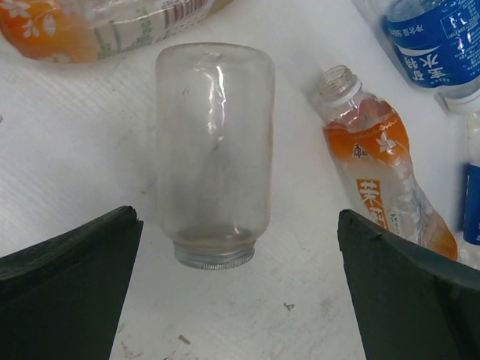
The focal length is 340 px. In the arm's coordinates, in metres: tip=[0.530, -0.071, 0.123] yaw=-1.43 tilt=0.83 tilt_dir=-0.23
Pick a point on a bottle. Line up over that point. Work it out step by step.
Bottle: at (364, 129)
Spot straight below the gripper: (188, 181)
Offset right in the image ≈ 0.114 m
Offset up in the image ≈ 0.039 m
Image right, in the arm's axes = (cos(yaw), sin(yaw)) = (cos(-1.43), sin(-1.43)) = (0.140, -0.990)
Image up, in the arm's axes = (-sin(yaw), cos(yaw)) = (0.990, 0.140)
Move = offset right × image right + offset up × image up = 0.114 × (0.140, -0.990) + 0.039 × (0.990, 0.140) = (0.055, -0.107) m
Goal = tip + move = (0.530, -0.071) + (0.055, -0.107) = (0.585, -0.178) m
Length of the move = √(0.055² + (-0.107)²) = 0.120 m
Lined up to begin with (within 0.02 m)? 0.120 ≥ 0.02, so no
